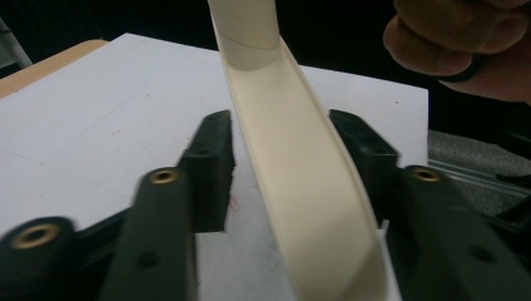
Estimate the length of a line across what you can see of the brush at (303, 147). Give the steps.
True size ~ 3.1 cm
Opposite edges: (252, 164), (339, 136)
Apparent size = sqrt((339 - 252)**2 + (164 - 136)**2) = 91 px
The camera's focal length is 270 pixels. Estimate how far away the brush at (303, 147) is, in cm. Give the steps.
Depth = focal length * true size / apparent size = 270 * 3.1 / 91 = 9.2 cm
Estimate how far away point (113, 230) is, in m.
0.07
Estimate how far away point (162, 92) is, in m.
0.36
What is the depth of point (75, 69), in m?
0.40
